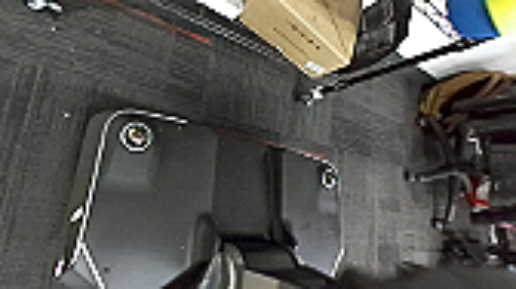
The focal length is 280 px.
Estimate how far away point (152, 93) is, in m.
0.813
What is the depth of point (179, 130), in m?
0.583
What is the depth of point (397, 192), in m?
1.551
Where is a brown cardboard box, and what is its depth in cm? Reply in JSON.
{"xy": [308, 29], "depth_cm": 72.2}
